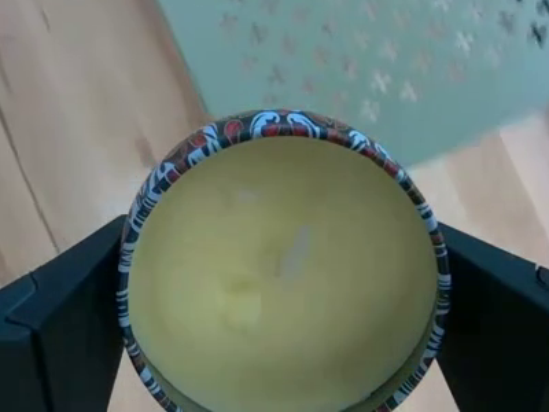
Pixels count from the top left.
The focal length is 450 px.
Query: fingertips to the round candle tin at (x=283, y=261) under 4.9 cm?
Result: yes
